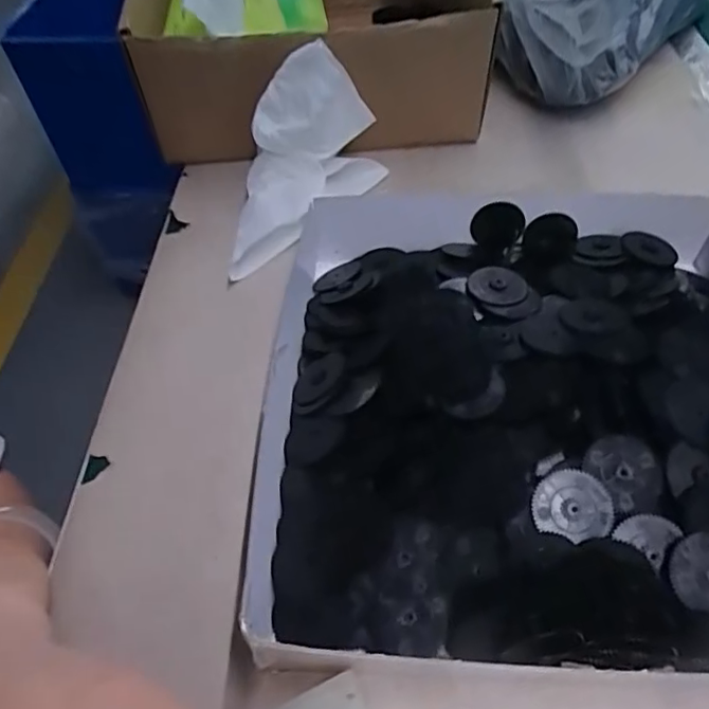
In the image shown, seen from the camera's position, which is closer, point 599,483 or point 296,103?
point 599,483

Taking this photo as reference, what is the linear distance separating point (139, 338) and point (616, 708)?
0.950 ft

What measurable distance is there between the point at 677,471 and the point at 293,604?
5.54 inches

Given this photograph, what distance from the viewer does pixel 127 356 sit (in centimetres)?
35.6

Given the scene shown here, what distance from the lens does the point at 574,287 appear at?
27.2 cm

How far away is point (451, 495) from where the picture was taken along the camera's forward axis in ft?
0.700

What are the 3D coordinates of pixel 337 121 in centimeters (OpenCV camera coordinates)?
(-1.0, -13.4, 34.2)

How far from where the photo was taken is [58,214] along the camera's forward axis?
4.406ft

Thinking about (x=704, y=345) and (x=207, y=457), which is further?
(x=207, y=457)

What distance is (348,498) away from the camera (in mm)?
217

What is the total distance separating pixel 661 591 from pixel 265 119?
28.9 centimetres

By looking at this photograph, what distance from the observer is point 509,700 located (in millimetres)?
193

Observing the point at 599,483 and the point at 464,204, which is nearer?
the point at 599,483

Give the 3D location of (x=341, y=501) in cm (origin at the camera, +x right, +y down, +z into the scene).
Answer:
(-0.5, 5.3, 21.7)

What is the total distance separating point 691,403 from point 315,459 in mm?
141

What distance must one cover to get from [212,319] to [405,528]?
0.178 meters

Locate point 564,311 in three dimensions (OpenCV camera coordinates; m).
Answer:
(0.090, -0.018, 0.257)

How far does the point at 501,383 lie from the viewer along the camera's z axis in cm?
23.3

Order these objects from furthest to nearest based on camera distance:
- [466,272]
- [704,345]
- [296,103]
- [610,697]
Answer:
[296,103]
[466,272]
[704,345]
[610,697]

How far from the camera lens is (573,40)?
13.12 inches

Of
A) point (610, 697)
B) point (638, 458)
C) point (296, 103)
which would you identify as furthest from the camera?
point (296, 103)

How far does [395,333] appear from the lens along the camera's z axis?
10.07 inches

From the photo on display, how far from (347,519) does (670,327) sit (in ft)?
0.492
